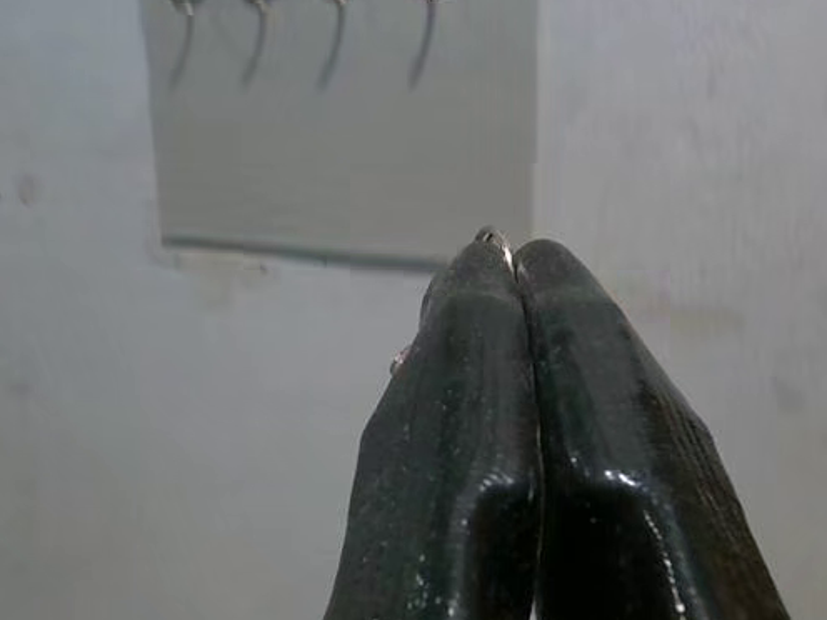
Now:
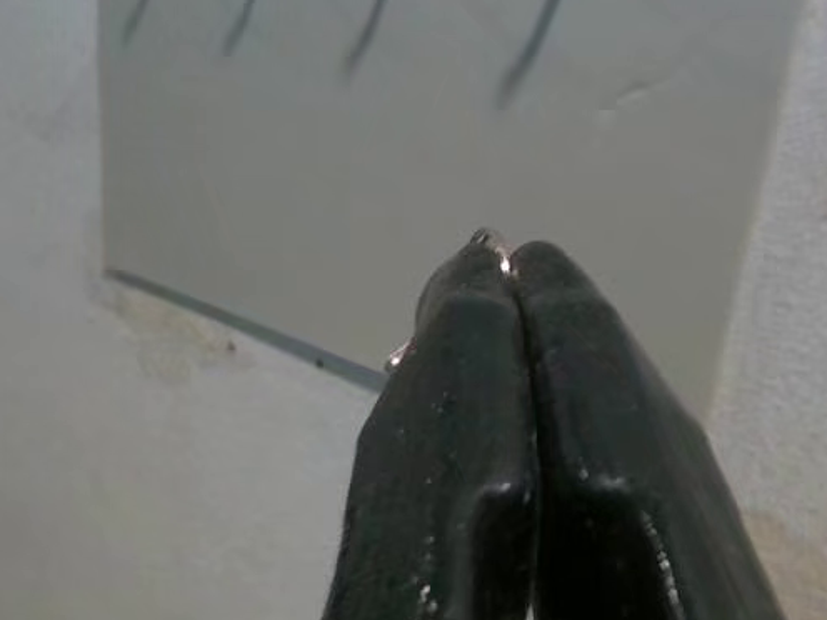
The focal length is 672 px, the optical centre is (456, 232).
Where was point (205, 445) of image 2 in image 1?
[249, 341]
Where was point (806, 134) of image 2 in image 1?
[551, 83]
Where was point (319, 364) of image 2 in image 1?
[324, 261]
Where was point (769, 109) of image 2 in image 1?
[534, 74]
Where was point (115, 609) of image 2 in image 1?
[186, 490]
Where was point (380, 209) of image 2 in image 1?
[350, 159]
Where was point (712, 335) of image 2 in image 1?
[529, 188]
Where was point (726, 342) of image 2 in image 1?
[535, 190]
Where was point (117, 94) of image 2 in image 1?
[166, 120]
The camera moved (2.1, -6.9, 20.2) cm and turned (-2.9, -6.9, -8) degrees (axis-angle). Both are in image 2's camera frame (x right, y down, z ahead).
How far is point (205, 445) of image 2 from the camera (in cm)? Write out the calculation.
In image 1: (249, 341)
Lens distortion: small
Corrected for the turn = (249, 341) rotated by (2.9, 6.9, 8) degrees = (325, 280)
Disparity in y = 280 - 445 = -165 px
Pixels from centre = 280 - 232 = 48 px
Depth = (focal length * move down - pixels from centre * move ahead) / disparity = (672 * (-6.9) - 48 * 20.2) / (-165) = (-4636.8 - 969.6) / (-165) = -5606.4 / (-165) = 34.0 cm
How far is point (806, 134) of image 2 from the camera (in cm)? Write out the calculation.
In image 1: (551, 83)
Lens distortion: small
Corrected for the turn = (551, 83) rotated by (2.9, 6.9, 8) degrees = (660, 64)
Disparity in x = 660 - 806 = -146 px
Pixels from centre = 660 - 456 = 204 px
Depth = (focal length * move right - pixels from centre * move ahead) / disparity = (672 * 2.1 - 204 * 20.2) / (-146) = (1411.2 - 4120.8) / (-146) = -2709.6 / (-146) = 18.6 cm
